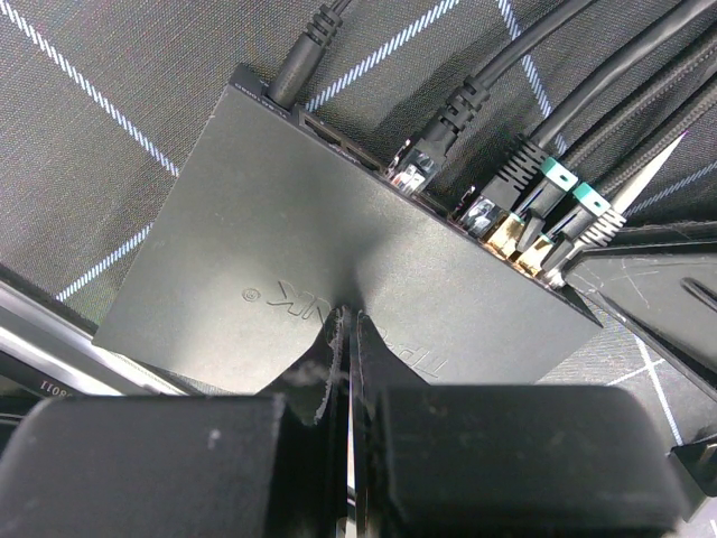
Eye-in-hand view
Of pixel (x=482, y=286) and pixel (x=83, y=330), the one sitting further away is pixel (x=83, y=330).
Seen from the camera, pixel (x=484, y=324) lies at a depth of 0.160 meters.
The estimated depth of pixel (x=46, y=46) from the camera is 0.117 meters.
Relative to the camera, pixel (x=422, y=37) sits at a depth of 0.126 meters.
